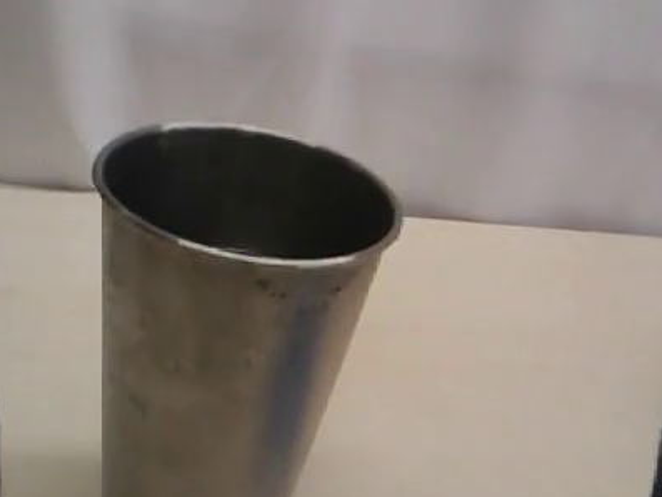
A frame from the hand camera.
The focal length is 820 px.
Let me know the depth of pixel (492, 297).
The depth is 19.8 inches.
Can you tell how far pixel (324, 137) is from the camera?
That's 21.2 inches.
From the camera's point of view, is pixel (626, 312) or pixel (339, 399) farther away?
Pixel (626, 312) is the more distant one.
